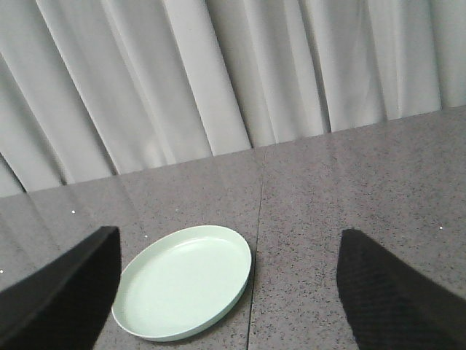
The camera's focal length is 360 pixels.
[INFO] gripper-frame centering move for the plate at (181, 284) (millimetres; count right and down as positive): (-64, 246)
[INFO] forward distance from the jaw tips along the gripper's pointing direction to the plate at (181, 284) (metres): 0.28
